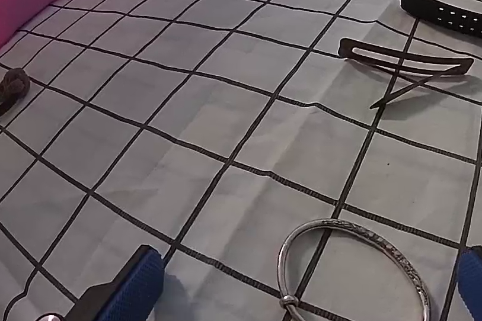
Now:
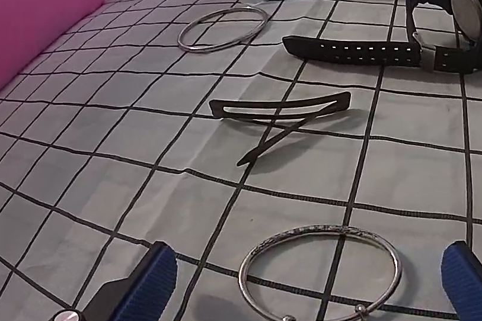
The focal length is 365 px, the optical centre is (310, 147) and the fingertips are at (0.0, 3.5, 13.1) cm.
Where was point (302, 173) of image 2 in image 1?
[430, 127]
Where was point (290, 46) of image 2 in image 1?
[406, 2]
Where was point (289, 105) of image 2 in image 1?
[413, 58]
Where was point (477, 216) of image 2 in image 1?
out of view
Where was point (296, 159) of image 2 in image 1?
[423, 113]
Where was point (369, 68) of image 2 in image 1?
[477, 40]
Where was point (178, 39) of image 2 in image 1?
out of view
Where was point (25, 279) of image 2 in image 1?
[107, 205]
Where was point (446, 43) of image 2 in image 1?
out of view
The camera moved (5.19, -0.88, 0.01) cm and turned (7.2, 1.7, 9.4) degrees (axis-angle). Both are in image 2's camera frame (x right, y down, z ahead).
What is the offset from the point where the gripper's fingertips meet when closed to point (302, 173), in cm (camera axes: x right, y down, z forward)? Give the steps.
In image 1: (430, 127)
Lens distortion: small
Without the rotation = (430, 127) rotated by (-7.2, -1.7, -9.4) degrees = (417, 154)
Parallax in x = 417 - 302 = 115 px
Pixels from centre = 417 - 310 = 107 px
Depth = (focal length * move right - pixels from centre * move ahead) / parallax = (365 * 5.19 - 107 * 0.01) / 115 = (1894.35 - 1.07) / 115 = 1893.28 / 115 = 16.5 cm
Right of the camera = (x - centre x) * depth / focal length = (302 - 310) * 16.5 / 365 = -0.4 cm
Down from the camera = (y - centre y) * depth / focal length = (173 - 147) * 16.5 / 365 = 1.2 cm
Offset = (right, down, depth) - fingertips = (-0.4, 1.2, 16.5) - (0.0, 3.5, 13.1) = (-0.4, -2.3, 3.4) cm
Between the fingers? no
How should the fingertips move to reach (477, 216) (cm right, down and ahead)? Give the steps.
In image 1: out of view, so can't triangulate
Estimated depth ~ 13.0 cm
Right of the camera ~ 6.5 cm
Down from the camera ~ 2.7 cm
Offset = (right, down, depth) - fingertips = (6.5, 2.7, 13.0) - (0.0, 3.5, 13.1) = (6.5, -0.8, -0.1) cm
Between the fingers? no
